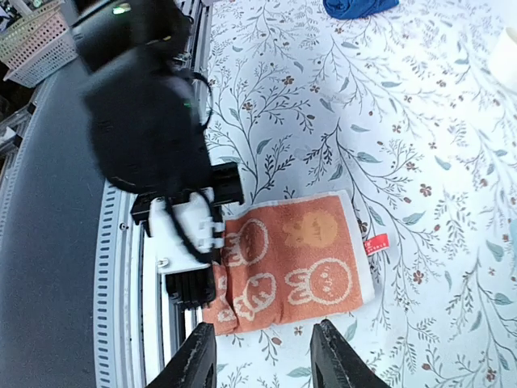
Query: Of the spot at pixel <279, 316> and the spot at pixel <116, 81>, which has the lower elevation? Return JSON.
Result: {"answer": "spot at pixel <279, 316>"}
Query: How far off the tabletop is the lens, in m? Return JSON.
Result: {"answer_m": 0.301}
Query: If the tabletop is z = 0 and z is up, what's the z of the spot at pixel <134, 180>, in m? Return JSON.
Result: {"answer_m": 0.193}
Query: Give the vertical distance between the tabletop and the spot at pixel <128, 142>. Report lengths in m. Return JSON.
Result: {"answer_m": 0.209}
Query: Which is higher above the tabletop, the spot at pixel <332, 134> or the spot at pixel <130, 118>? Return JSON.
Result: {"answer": "spot at pixel <130, 118>"}
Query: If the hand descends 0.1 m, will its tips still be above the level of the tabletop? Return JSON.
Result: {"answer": true}
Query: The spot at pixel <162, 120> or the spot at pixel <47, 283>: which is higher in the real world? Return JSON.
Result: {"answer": "spot at pixel <162, 120>"}
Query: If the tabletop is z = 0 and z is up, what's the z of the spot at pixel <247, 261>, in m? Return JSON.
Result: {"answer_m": 0.016}
